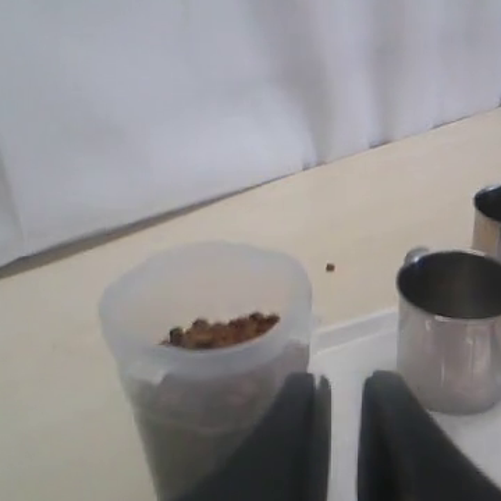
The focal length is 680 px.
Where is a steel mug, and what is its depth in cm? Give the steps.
Pixel: (459, 294)
Edges: (456, 414), (461, 250)
Apparent size = √((461 − 456)² + (414 − 250)²) = 164 px
Physical size ≈ 11.0 cm
Distance = focal length × physical size ÷ apparent size = 680 × 11.0 ÷ 164 = 45.6 cm
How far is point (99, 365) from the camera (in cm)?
49.2
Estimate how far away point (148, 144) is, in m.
0.645
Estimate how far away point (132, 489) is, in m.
0.396
